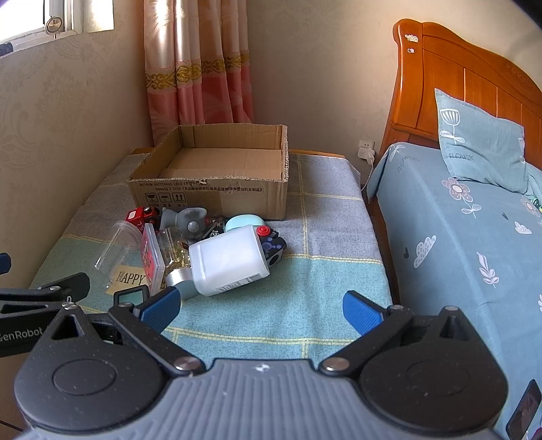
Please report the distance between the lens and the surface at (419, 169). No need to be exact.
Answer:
80 cm.
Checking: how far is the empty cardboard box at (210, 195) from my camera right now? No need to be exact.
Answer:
37 cm.
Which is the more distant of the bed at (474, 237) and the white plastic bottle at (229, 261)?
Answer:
The bed.
